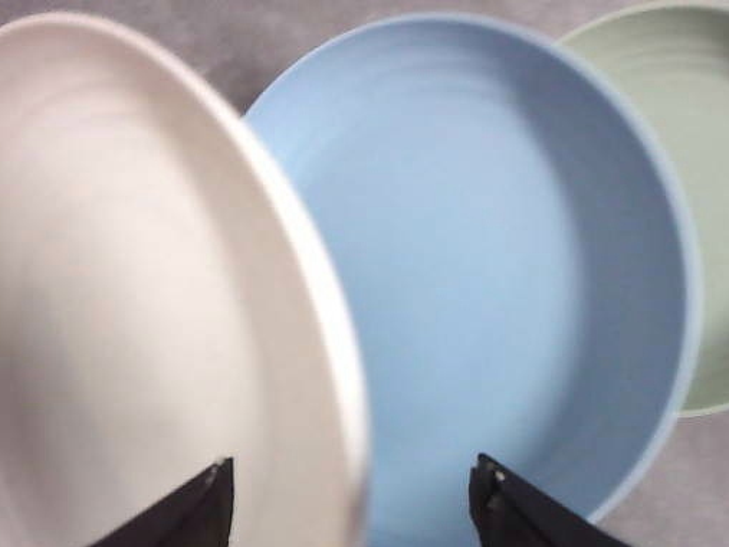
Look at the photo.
Prompt: What distance lies between the blue plate at (498, 212) and the tips of the gripper (m)?
Response: 0.154 m

